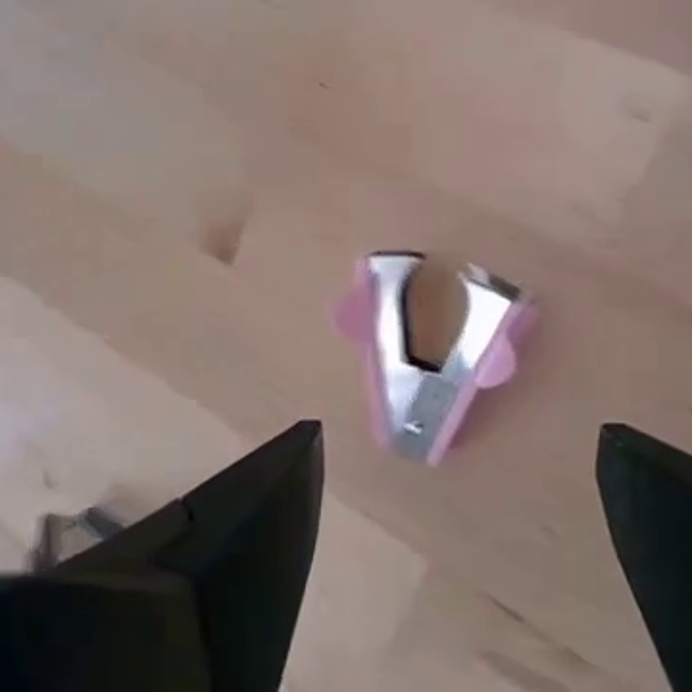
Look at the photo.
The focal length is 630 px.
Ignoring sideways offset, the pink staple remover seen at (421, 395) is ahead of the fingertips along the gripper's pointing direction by 0.048 m.
